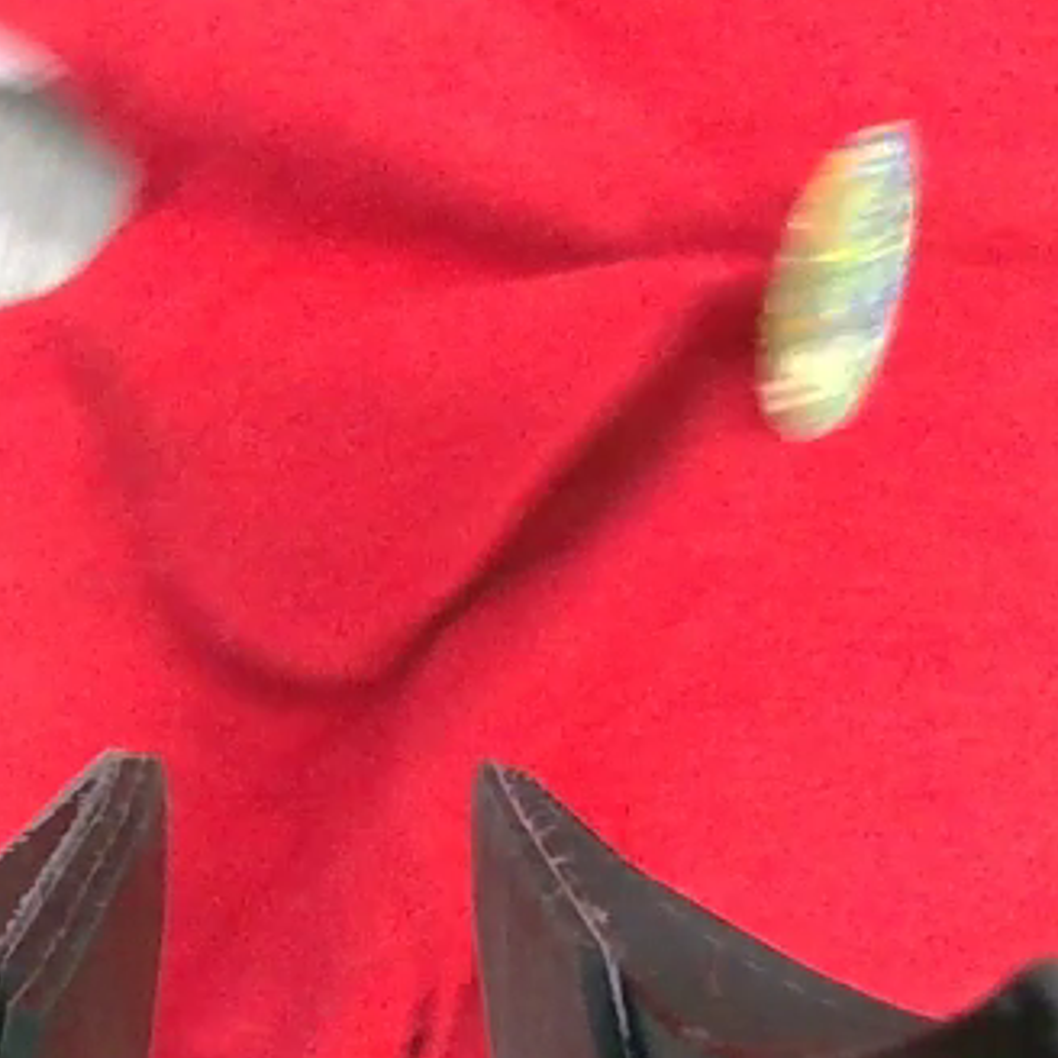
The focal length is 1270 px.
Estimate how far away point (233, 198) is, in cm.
25.9
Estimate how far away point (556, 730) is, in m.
0.260
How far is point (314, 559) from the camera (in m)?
0.262
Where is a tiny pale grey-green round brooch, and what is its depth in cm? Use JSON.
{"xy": [840, 269], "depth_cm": 23.3}
